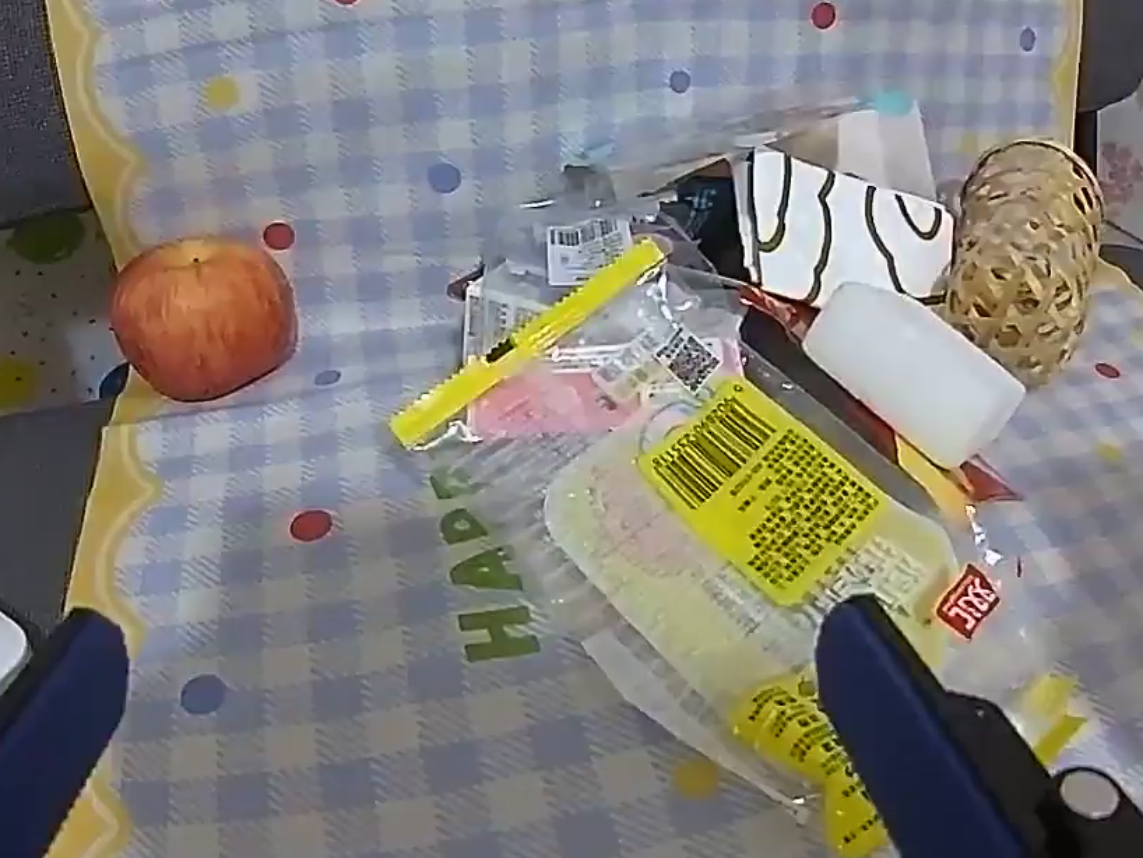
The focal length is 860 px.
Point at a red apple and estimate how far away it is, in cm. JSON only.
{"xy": [203, 316], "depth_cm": 34.7}
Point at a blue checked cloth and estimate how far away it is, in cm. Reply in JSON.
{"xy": [472, 834], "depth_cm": 20.6}
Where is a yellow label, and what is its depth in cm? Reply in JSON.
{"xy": [767, 528], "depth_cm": 24.3}
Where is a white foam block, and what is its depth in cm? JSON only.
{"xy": [914, 365], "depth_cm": 25.7}
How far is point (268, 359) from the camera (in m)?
0.379
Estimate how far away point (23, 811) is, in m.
0.075
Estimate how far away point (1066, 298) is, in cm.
30.4
